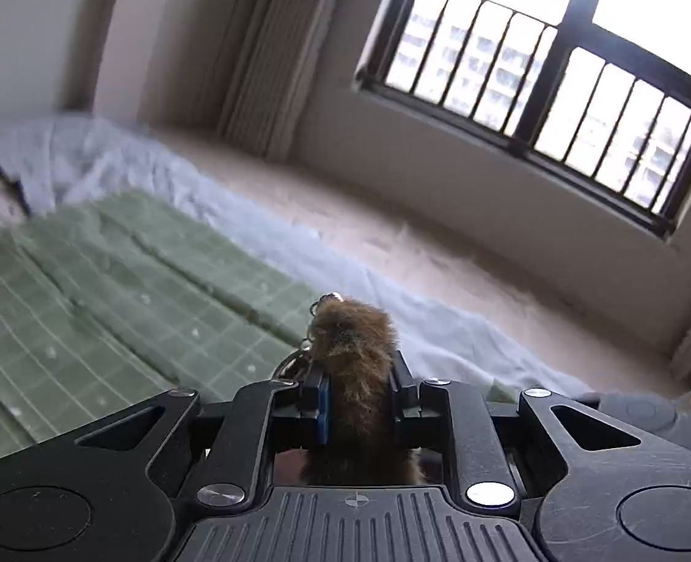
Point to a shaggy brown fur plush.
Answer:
(354,368)

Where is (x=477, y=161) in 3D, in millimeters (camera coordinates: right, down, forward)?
(493, -441, 1617)

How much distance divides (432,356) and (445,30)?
1388mm

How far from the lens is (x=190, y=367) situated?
22.09 inches

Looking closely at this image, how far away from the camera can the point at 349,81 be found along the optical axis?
1.712 metres

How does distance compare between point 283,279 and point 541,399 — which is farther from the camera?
point 283,279

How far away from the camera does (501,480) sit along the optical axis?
0.209 feet

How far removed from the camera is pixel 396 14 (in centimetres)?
160.8

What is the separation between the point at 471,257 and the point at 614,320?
0.646 metres

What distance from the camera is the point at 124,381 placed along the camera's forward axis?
0.498m

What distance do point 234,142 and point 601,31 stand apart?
5.149 feet

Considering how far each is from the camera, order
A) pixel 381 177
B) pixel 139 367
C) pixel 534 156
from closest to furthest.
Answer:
pixel 139 367 < pixel 534 156 < pixel 381 177

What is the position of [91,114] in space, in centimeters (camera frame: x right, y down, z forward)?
(-82.0, -52.1, 123.2)

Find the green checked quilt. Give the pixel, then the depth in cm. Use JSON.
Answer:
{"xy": [66, 301], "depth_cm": 56.3}

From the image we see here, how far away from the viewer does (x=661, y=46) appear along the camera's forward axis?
4.039 feet

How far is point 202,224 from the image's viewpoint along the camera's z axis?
88.6cm

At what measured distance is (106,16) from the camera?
115.7cm

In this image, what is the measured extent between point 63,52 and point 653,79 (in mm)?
2073

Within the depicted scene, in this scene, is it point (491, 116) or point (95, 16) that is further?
point (491, 116)
